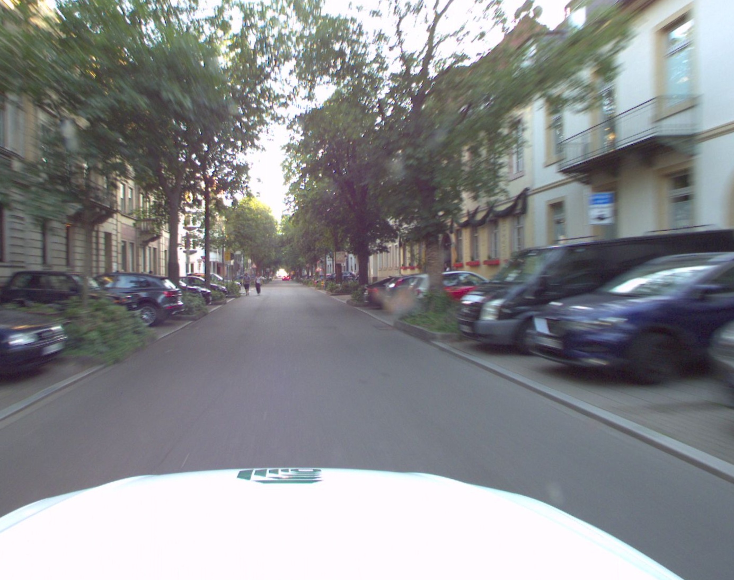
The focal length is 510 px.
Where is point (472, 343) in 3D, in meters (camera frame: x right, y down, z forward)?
(1.77, 0.93, 9.75)

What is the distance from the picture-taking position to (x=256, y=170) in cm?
2740

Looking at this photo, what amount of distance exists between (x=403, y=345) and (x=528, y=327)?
410cm

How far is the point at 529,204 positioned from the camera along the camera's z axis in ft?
72.2

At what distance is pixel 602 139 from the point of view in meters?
18.2

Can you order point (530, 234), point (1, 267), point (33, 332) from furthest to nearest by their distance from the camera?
point (530, 234)
point (1, 267)
point (33, 332)

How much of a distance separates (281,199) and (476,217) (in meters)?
17.6

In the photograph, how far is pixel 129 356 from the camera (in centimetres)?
1006

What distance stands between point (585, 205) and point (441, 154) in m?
3.64

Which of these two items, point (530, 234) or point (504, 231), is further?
point (504, 231)

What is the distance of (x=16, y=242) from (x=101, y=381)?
13.3m

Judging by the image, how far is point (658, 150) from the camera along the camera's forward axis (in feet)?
49.4

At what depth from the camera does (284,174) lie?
38783 millimetres

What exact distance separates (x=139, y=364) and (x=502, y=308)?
666cm

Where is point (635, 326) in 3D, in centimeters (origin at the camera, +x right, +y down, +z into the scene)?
(325, 44, 724)

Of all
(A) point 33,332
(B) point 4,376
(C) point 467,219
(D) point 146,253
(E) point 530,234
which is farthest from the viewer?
(D) point 146,253

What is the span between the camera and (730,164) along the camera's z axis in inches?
515

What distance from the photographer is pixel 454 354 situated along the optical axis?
1050cm

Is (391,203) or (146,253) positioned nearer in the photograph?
(391,203)

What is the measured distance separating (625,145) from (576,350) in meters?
9.38

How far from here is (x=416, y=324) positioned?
46.3 ft

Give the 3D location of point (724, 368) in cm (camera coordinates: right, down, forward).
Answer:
(307, 67, 527)
